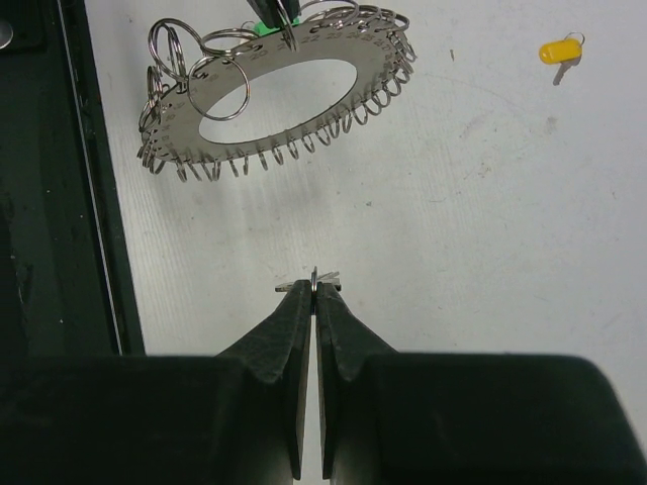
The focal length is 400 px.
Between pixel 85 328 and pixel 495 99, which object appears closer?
pixel 85 328

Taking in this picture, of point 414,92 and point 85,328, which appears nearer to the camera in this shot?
point 85,328

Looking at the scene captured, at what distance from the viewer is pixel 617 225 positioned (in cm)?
42.0

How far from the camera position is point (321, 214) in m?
0.374

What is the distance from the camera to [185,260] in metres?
0.352

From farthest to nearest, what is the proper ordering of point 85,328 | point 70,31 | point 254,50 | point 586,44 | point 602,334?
point 586,44
point 602,334
point 70,31
point 85,328
point 254,50

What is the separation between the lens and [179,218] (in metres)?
0.355

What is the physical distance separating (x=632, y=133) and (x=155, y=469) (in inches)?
21.88

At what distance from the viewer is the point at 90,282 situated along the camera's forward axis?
0.339 meters

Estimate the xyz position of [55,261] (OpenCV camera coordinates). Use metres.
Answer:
(-0.226, 0.017, 0.335)

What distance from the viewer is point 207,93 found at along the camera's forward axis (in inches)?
6.30

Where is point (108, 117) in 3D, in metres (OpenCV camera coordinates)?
(-0.192, -0.112, 0.356)

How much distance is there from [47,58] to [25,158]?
3.66 inches

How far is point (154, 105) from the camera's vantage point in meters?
0.162

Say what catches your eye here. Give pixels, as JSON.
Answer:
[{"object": "keyring", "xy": [344, 52]}, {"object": "green key", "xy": [265, 26]}]

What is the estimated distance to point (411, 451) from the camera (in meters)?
0.029

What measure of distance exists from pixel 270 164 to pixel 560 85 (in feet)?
1.072

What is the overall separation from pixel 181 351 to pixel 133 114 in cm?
21.7
